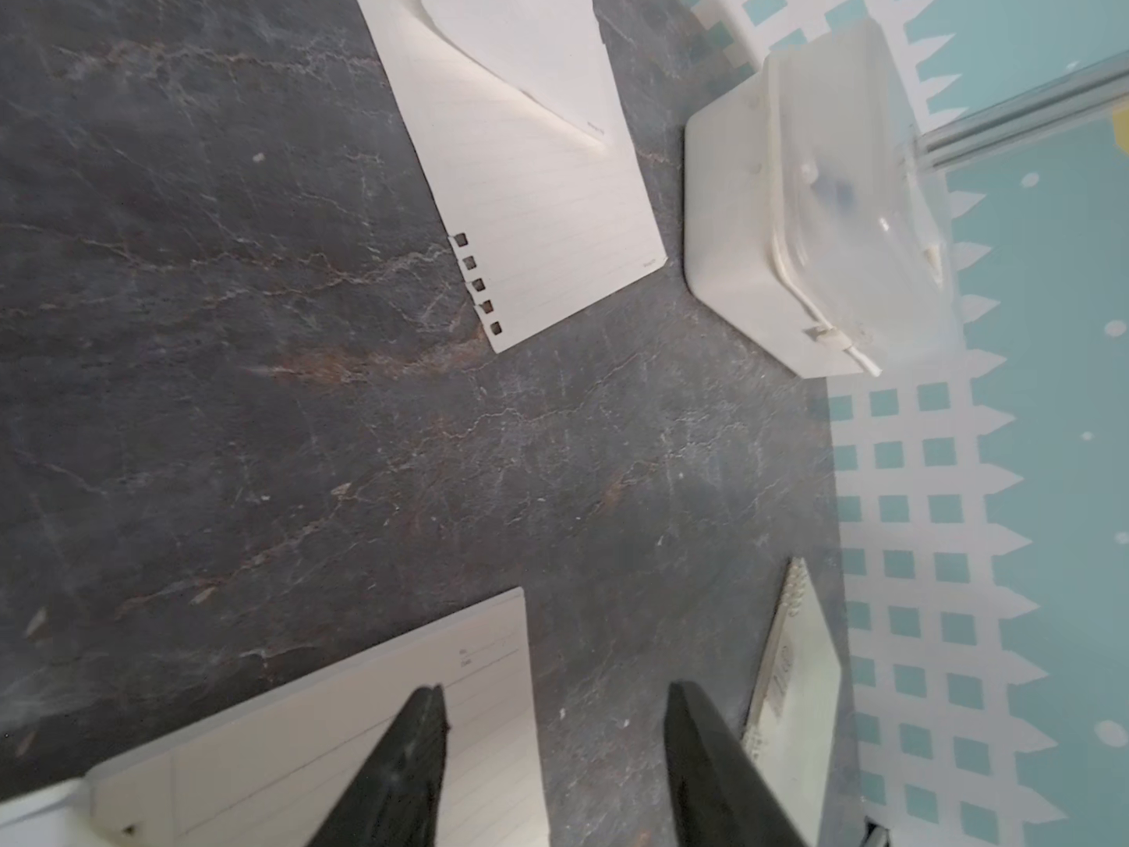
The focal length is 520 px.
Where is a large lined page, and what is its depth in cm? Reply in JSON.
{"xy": [224, 793], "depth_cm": 14.5}
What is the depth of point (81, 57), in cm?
13.9
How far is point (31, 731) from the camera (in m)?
0.120
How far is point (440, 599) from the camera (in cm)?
20.3
